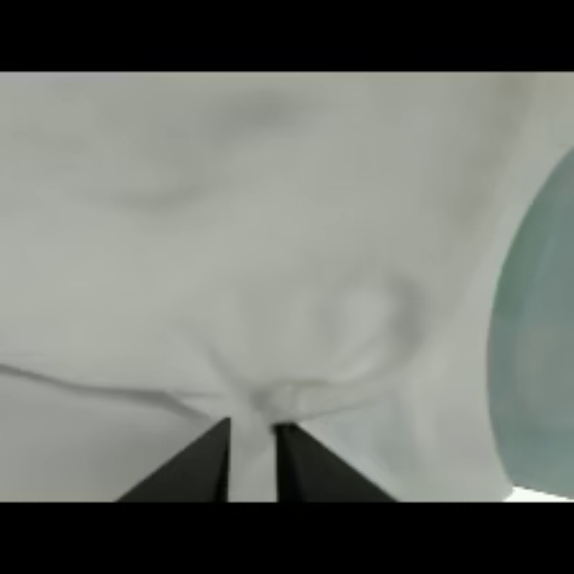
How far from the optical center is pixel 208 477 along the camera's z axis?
147mm

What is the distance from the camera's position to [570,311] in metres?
0.202

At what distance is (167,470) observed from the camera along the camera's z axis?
149 mm

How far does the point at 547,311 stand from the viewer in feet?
0.667

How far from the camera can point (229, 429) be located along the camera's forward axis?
0.184m

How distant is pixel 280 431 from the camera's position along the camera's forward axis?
0.601ft

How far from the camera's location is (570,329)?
20.5 centimetres

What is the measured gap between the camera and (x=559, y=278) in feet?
0.648

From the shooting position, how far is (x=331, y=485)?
0.457 ft
